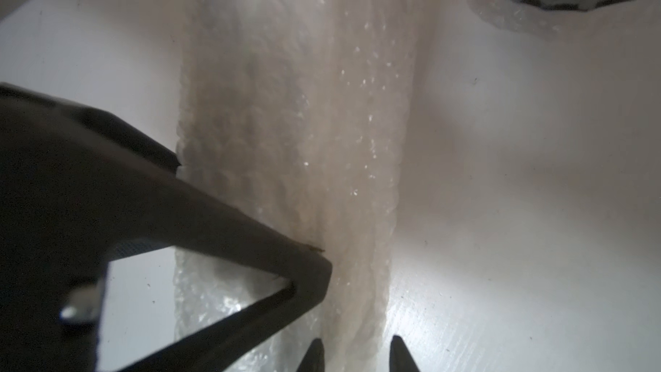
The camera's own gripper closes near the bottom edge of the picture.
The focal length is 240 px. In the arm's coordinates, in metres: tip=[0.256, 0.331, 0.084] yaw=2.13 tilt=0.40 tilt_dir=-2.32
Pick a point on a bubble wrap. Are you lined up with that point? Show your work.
Bubble wrap: pixel (510, 15)
Spot straight below the gripper: (365, 282)
Gap right in the image ≈ 0.085 m
Gap up in the image ≈ 0.154 m
Image right, in the arm's axes = (cos(yaw), sin(yaw)) = (cos(2.13), sin(2.13)) = (-0.531, 0.848)
Image up, in the arm's axes = (-sin(yaw), cos(yaw)) = (-0.848, -0.531)
Move = gap right * image right + gap up * image up = 0.085 * (-0.531, 0.848) + 0.154 * (-0.848, -0.531) = (-0.176, -0.010) m
Goal = tip + move = (0.256, 0.331) + (-0.176, -0.010) = (0.080, 0.321) m
Length of the move = sqrt((-0.176)^2 + (-0.010)^2) = 0.176 m
Lined up (within 0.02 m)? 0.176 >= 0.02, so no
